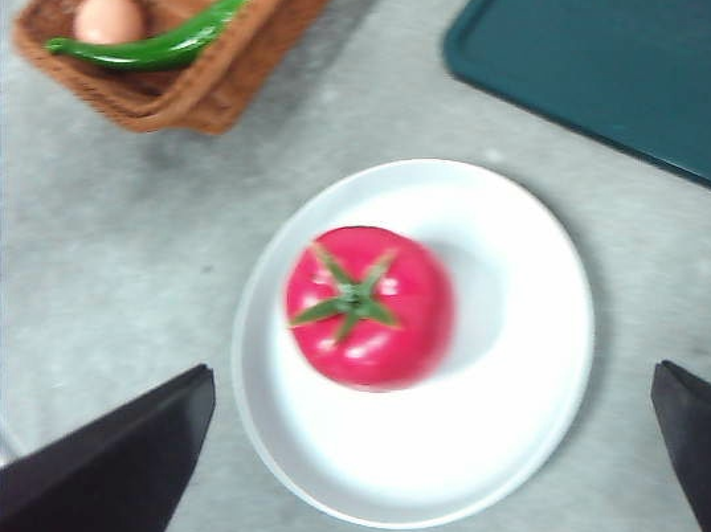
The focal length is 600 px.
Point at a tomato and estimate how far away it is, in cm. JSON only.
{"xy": [370, 307], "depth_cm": 25.4}
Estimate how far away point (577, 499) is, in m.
0.264
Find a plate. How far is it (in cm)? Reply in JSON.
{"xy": [527, 360], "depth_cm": 28.8}
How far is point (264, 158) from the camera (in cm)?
39.2
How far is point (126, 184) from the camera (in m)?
0.419
